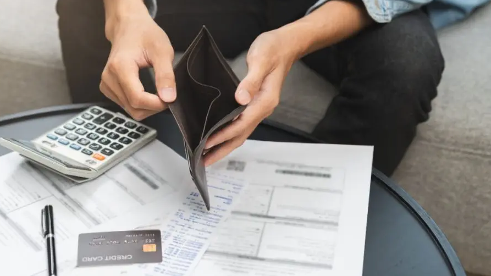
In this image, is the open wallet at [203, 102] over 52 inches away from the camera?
no
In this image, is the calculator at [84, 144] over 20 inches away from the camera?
yes
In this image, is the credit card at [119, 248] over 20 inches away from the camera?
yes
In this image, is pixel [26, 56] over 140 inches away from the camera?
no
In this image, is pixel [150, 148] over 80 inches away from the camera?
no
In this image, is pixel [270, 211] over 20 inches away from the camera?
yes
